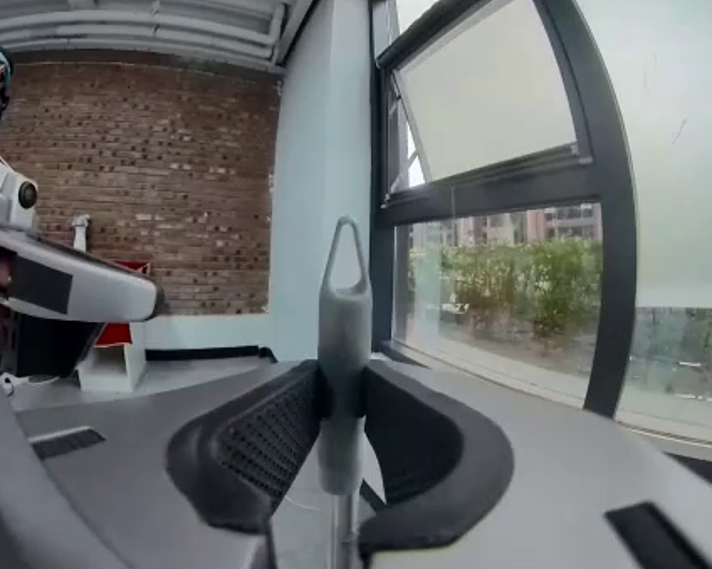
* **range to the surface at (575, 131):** 1.5 feet.
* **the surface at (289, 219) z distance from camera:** 4.9 feet.
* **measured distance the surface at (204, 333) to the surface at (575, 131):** 7.7 feet.
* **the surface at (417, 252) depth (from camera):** 3.7 feet.
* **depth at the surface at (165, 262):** 5.3 feet.
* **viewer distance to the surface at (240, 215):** 6.1 feet.
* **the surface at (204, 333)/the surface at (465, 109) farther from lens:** The surface at (204, 333).
